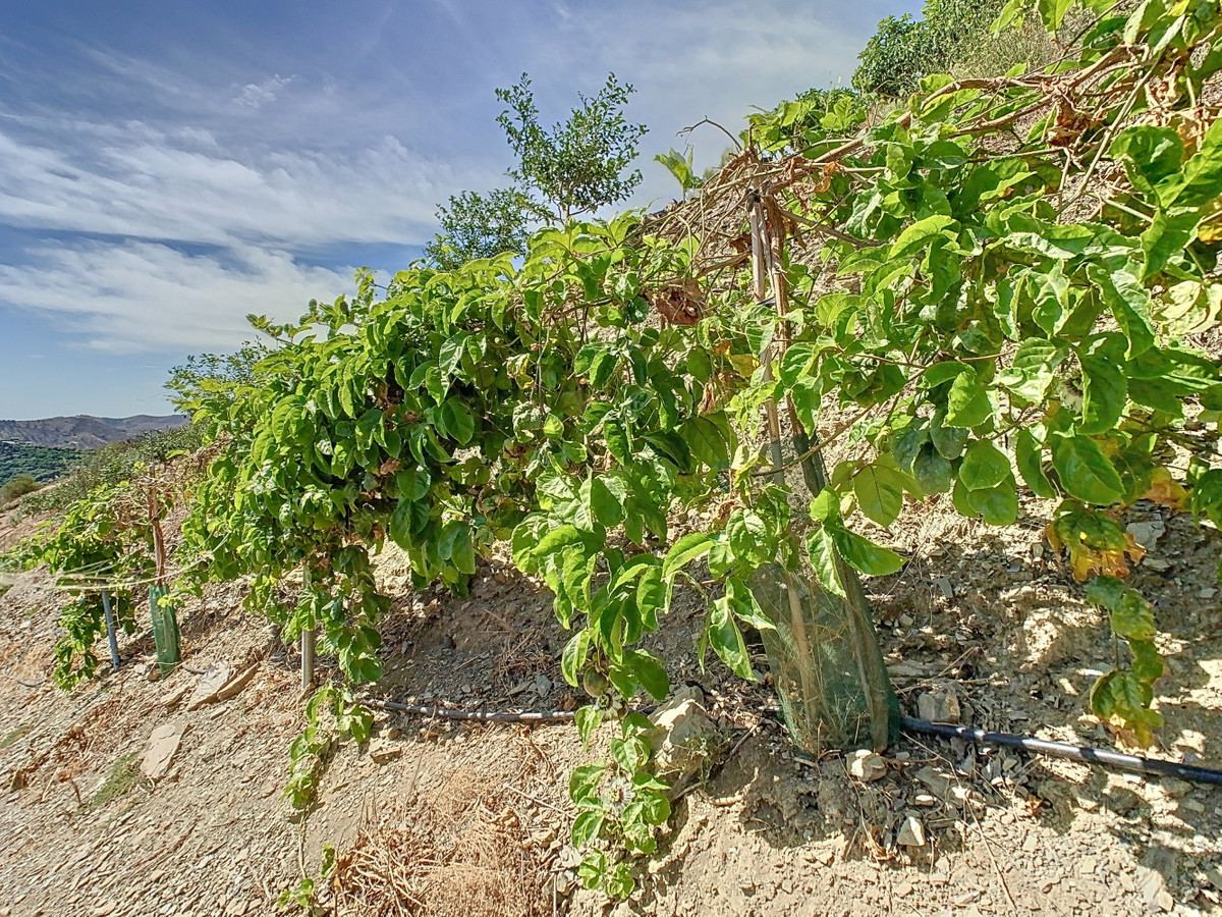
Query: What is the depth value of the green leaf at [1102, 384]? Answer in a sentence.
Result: The picture puts the green leaf at [1102, 384] at a depth of 0.92 metres.
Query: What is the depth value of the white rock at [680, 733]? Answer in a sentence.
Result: The picture puts the white rock at [680, 733] at a depth of 1.85 metres.
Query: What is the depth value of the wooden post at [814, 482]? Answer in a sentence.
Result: The picture puts the wooden post at [814, 482] at a depth of 1.51 metres.
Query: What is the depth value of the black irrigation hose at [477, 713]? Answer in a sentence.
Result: The picture puts the black irrigation hose at [477, 713] at a depth of 2.35 metres.
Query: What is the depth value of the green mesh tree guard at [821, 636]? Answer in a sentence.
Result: The picture puts the green mesh tree guard at [821, 636] at a depth of 1.60 metres.
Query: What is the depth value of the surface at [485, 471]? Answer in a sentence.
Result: The picture puts the surface at [485, 471] at a depth of 2.19 metres.
